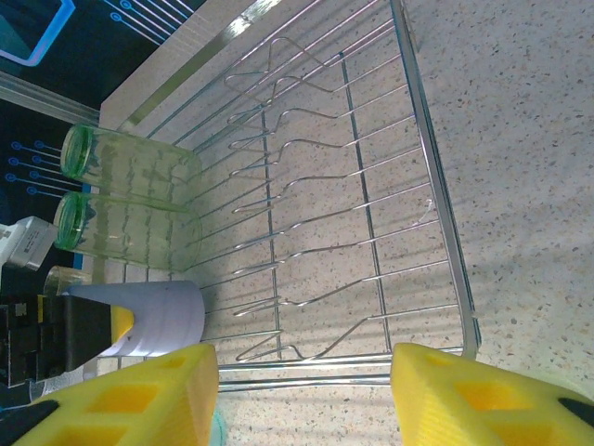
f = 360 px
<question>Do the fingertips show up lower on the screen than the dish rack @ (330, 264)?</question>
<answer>Yes.</answer>
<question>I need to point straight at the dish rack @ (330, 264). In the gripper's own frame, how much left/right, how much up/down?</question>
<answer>Right: 2.8 cm / down: 11.1 cm.</answer>
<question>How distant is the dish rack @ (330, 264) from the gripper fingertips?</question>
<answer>Around 25.2 cm.</answer>
